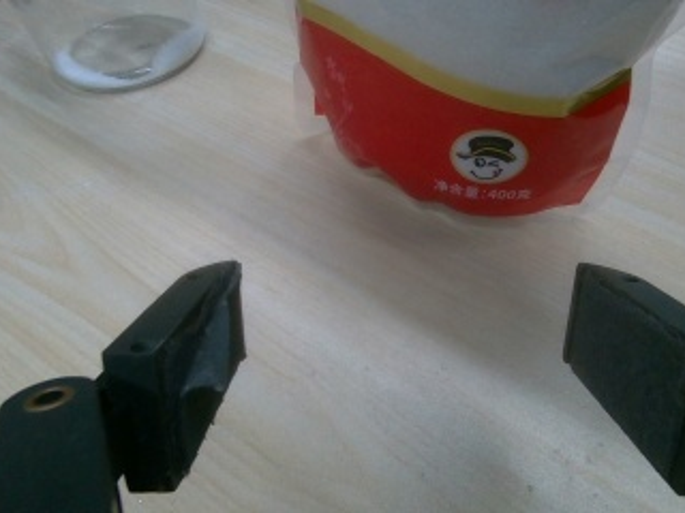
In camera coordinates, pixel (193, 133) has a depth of 8 in.
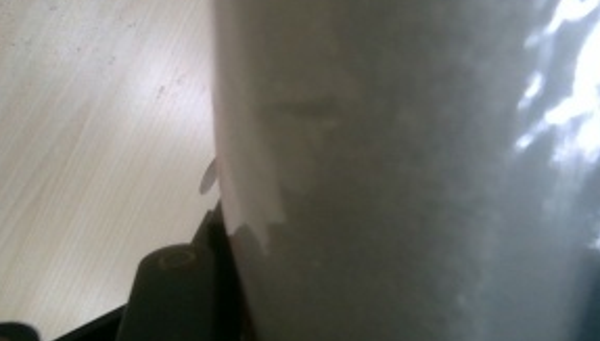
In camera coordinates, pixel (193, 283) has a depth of 3 in.
